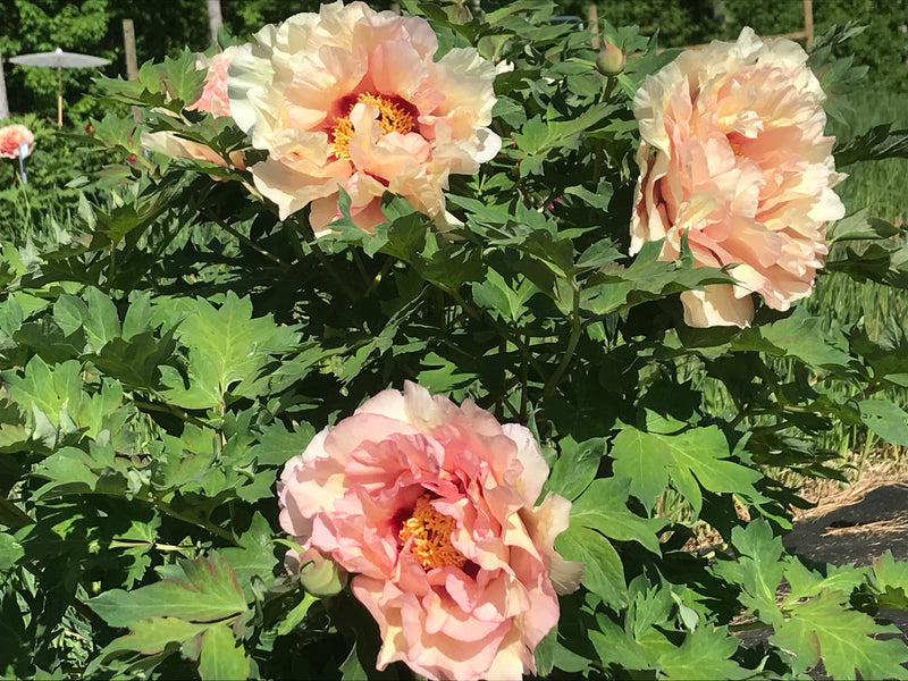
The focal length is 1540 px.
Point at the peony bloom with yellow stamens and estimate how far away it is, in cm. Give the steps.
Pixel: (738, 171)
Endpoints: (724, 42), (747, 324)
Span in the image = sqrt((747 - 724)^2 + (324 - 42)^2) = 283 px
Actual span: about 18.5 cm
Distance from the camera = focal length * actual span / span in the image = 1540 * 18.5 / 283 = 100.7 cm
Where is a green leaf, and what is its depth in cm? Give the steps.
Pixel: (177, 596)
Endpoints: (93, 610), (238, 586)
Span in the image = sqrt((238 - 93)^2 + (610 - 586)^2) = 147 px
Actual span: about 8.8 cm
Distance from the camera = focal length * actual span / span in the image = 1540 * 8.8 / 147 = 92.2 cm
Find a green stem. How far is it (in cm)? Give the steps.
Pixel: (570, 344)
Endpoints: (551, 396), (576, 282)
Span in the image = sqrt((576 - 551)^2 + (396 - 282)^2) = 117 px
Actual span: about 7.7 cm
Distance from the camera = focal length * actual span / span in the image = 1540 * 7.7 / 117 = 101.4 cm
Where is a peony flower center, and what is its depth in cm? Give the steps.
Pixel: (385, 122)
Endpoints: (331, 139), (403, 108)
Span in the image = sqrt((403 - 331)^2 + (139 - 108)^2) = 78 px
Actual span: about 5.2 cm
Distance from the camera = focal length * actual span / span in the image = 1540 * 5.2 / 78 = 102.7 cm
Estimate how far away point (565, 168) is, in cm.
117.9
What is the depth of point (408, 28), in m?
1.011
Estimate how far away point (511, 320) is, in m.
1.043
